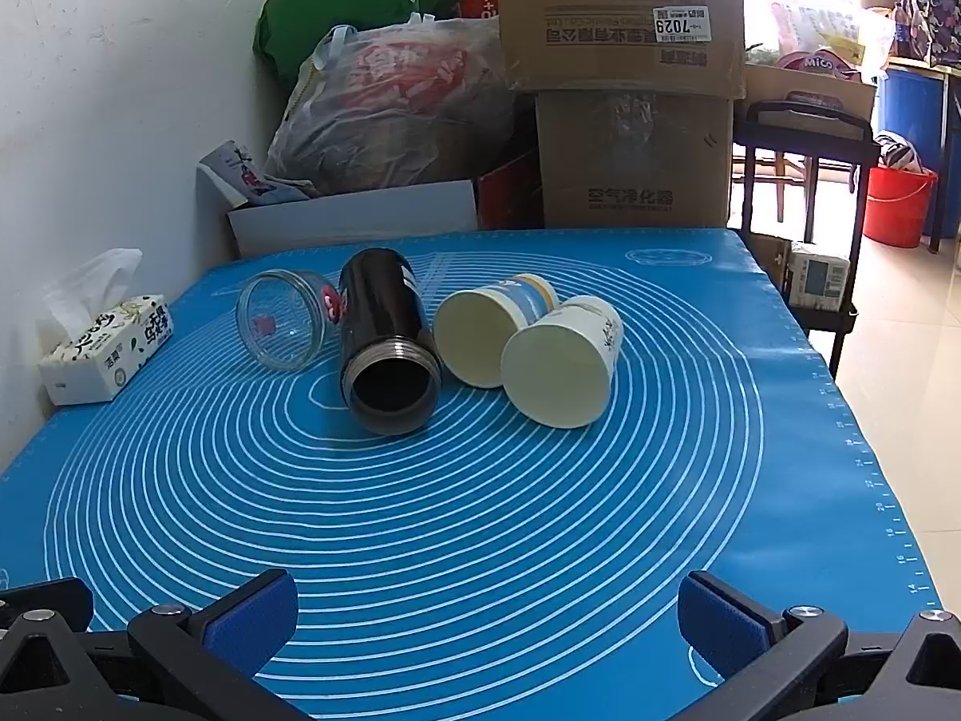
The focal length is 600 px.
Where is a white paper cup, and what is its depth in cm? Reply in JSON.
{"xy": [559, 365], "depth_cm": 34.8}
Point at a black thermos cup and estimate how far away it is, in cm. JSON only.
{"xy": [390, 372], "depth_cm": 36.8}
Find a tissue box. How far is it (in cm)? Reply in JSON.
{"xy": [89, 369], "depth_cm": 44.5}
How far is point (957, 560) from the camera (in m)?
0.740
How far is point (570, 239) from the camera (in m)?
0.651
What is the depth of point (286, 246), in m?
0.749
